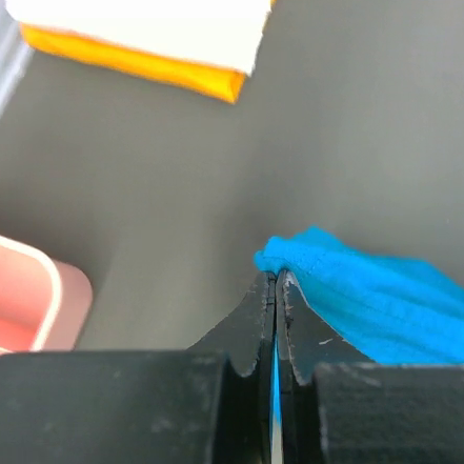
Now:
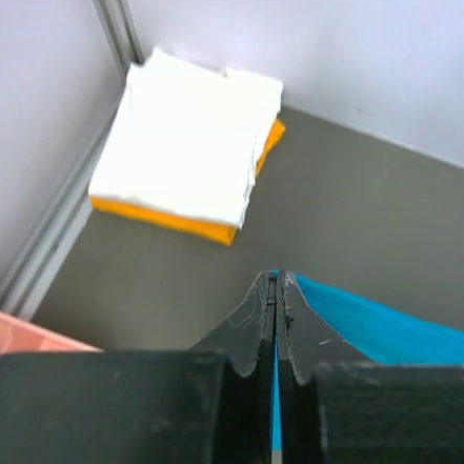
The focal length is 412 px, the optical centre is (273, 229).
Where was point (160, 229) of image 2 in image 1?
[132, 82]
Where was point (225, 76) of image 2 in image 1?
out of view
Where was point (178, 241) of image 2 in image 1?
[158, 98]
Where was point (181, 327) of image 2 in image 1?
[167, 220]
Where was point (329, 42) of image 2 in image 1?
out of view
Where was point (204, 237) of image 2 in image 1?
[196, 92]
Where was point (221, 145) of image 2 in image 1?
out of view
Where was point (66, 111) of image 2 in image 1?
out of view
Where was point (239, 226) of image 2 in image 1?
[247, 73]
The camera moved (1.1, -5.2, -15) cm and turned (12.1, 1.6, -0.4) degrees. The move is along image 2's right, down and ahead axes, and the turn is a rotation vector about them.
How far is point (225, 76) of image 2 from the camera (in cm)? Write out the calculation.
Same point in image 1: out of view, so can't triangulate
Estimated depth ≈ 56.8 cm
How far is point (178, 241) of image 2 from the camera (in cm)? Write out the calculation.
Same point in image 1: (158, 98)
Lens distortion: small
Without the rotation = (158, 98) rotated by (-12.1, -1.6, 0.4) degrees = (151, 188)
Disparity in y = 188 - 241 = -53 px
Pixels from centre = 188 - 229 = -41 px
Depth = (focal length * move down - pixels from centre * move ahead) / disparity = (412 * (-5.2) - (-41) * (-15)) / (-53) = (-2142.4 - 615) / (-53) = -2757.4 / (-53) = 52.0 cm
